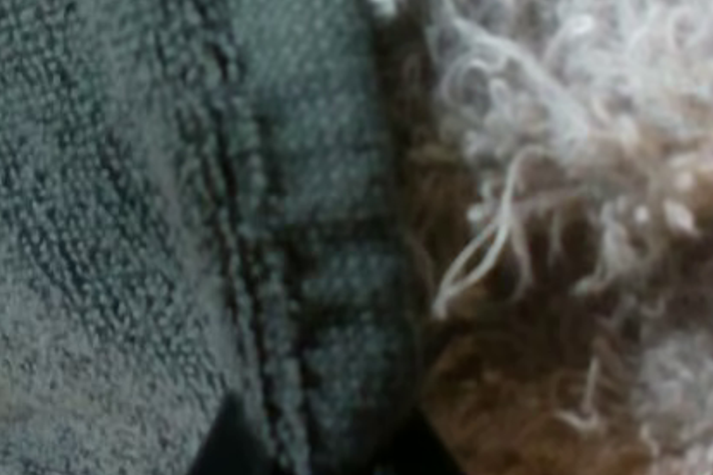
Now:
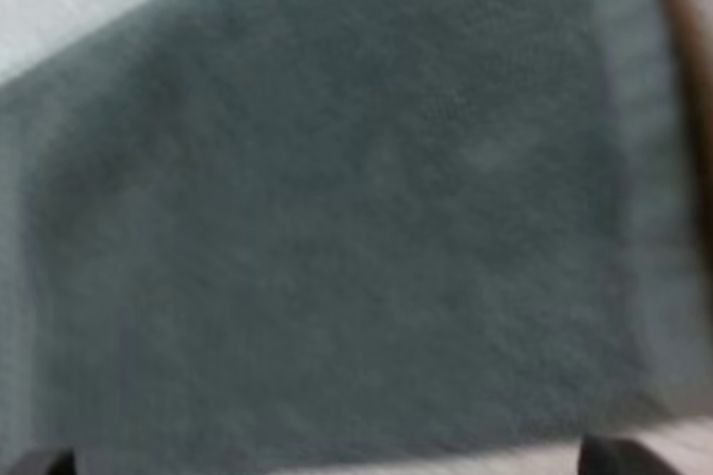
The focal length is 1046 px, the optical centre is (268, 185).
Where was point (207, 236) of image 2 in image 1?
out of view
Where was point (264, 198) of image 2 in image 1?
out of view
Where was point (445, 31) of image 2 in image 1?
out of view
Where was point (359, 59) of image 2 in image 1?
out of view
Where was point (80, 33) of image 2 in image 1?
out of view
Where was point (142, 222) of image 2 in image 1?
out of view
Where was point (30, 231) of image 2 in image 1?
out of view
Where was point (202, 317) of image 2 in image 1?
out of view
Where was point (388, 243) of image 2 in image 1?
out of view
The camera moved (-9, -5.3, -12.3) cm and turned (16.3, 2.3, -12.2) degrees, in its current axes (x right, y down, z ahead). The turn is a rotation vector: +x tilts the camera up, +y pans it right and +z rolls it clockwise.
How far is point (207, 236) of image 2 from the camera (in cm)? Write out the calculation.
Match in image 1: out of view, so can't triangulate
Depth ≈ 30.6 cm
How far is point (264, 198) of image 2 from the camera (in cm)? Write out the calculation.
Match in image 1: out of view, so can't triangulate
Depth ≈ 29.3 cm
